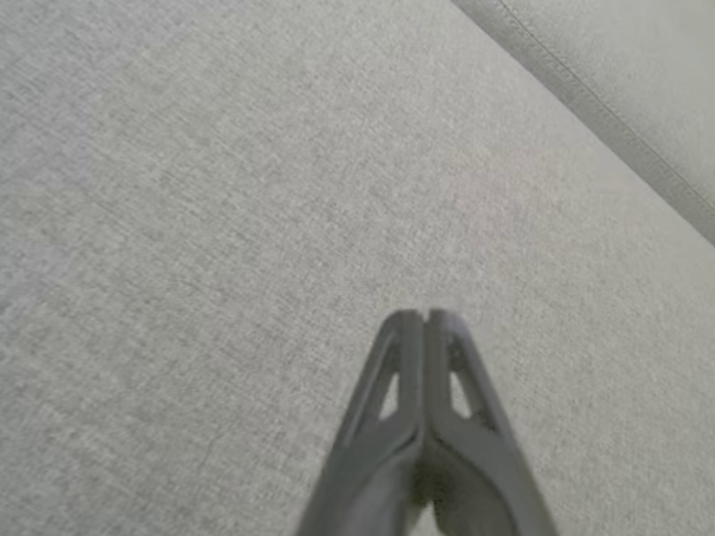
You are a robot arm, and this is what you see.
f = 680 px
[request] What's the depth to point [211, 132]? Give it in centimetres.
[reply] About 20.3 centimetres.
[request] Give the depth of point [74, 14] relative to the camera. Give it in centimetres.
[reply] About 19.9 centimetres.
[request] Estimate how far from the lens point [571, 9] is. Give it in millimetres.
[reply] About 572 millimetres.
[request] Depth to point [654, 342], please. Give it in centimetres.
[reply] About 28.3 centimetres.
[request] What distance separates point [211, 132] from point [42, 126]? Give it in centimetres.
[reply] About 4.6 centimetres.
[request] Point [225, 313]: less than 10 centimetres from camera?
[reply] No.
